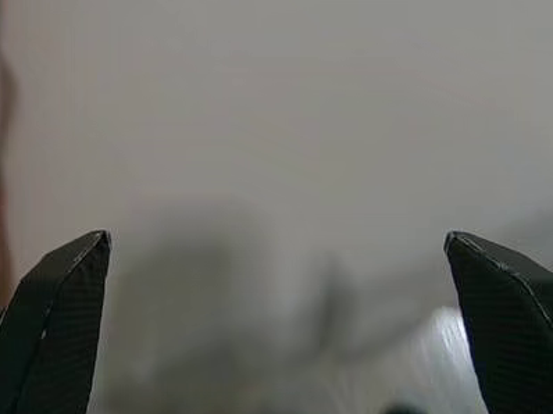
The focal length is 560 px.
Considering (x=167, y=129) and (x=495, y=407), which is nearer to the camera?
(x=495, y=407)

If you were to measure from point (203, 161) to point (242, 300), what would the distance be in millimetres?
72

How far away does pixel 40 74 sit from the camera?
0.276 metres

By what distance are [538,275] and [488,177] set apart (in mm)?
175

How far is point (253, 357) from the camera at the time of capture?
290 mm

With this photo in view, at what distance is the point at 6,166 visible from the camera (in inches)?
10.34

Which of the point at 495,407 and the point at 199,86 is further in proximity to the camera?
the point at 199,86

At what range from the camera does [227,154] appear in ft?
0.899

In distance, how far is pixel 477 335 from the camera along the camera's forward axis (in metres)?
0.106

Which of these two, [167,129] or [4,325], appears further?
[167,129]

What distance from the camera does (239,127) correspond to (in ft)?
0.899

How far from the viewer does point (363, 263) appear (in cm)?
27.2

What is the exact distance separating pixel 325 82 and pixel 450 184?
75 millimetres

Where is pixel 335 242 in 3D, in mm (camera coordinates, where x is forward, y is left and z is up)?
(271, -28, -17)

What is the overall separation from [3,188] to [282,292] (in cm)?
14.6

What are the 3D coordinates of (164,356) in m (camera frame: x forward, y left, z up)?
(0.286, 0.058, -0.077)

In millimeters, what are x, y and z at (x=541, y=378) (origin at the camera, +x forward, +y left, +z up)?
(83, -38, -24)

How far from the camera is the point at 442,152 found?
0.853 feet

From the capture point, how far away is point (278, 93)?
273 mm

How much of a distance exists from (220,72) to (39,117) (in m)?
0.096

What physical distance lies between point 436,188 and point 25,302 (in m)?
0.213
